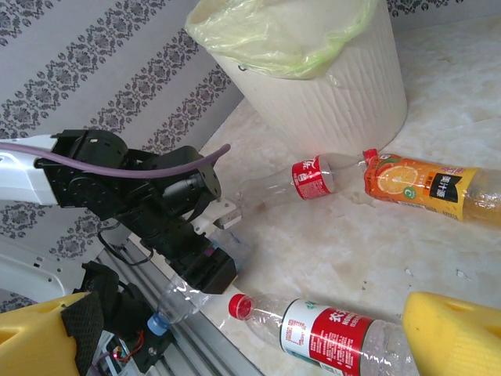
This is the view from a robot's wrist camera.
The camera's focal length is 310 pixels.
If the orange juice bottle located at <463, 193> were picked up and set down at the red-and-white bottle located at <348, 344>, which way would it have moved across the image: left or right?
=> left
To drag the red-and-white bottle located at <348, 344> across to the orange juice bottle located at <463, 193>, does it go up or down in the image?
=> up
If the gripper moves 0.1 metres straight forward, do its fingertips overshoot the position level with the orange juice bottle located at <463, 193>? (yes/no)
=> no
If the camera-carrying gripper advances 0.2 metres, do the fingertips travel past the point even with the red-and-white bottle located at <348, 344>? (yes/no)
=> yes
